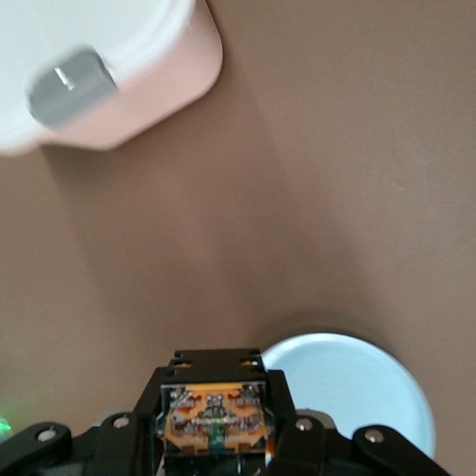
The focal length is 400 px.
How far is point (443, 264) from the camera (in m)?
0.363
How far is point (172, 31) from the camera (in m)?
0.268
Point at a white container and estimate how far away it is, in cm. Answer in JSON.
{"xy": [26, 74], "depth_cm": 29.0}
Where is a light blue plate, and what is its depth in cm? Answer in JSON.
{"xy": [341, 375], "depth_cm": 39.0}
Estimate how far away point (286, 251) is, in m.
0.404
